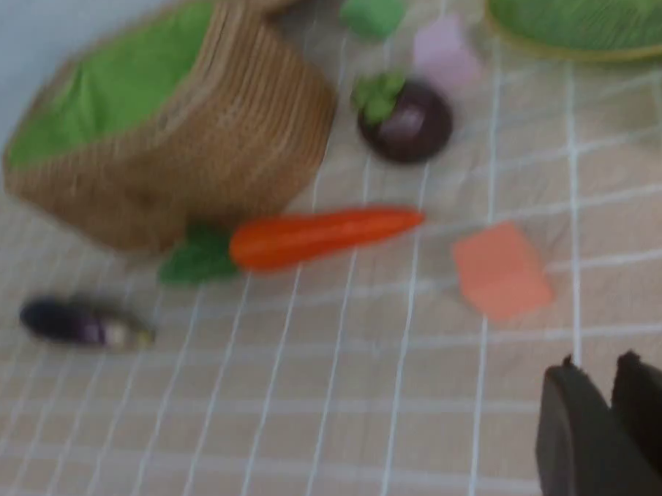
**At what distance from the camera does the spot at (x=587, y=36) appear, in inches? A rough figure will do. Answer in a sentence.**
Seen from the camera, the spot at (x=587, y=36) lies at a depth of 16 inches.

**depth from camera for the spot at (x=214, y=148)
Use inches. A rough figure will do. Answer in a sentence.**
Measured from the camera, the spot at (x=214, y=148) is 18 inches away.

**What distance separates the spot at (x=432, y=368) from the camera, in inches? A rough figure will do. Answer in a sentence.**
The camera sees the spot at (x=432, y=368) at a depth of 14 inches.

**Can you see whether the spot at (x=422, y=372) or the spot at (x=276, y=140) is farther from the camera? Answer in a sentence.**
Seen from the camera, of the spot at (x=422, y=372) and the spot at (x=276, y=140) the further one is the spot at (x=276, y=140).

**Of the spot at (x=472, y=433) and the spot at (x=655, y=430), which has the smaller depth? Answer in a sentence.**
Comparing the spot at (x=472, y=433) and the spot at (x=655, y=430), the smaller distance from the camera belongs to the spot at (x=655, y=430).

